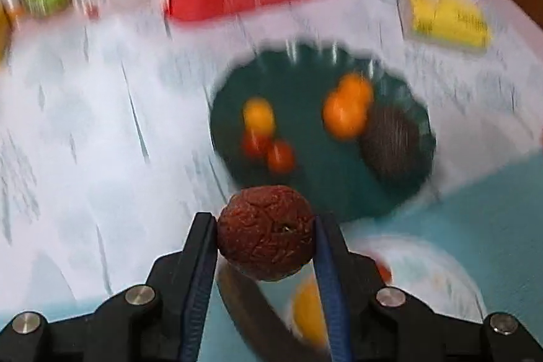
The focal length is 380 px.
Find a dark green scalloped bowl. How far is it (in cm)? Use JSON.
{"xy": [297, 76], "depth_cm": 44.8}
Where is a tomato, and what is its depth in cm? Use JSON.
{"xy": [279, 154], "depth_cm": 35.8}
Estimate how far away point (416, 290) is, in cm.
30.8
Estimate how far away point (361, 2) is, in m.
0.578
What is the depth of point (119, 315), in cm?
7.1
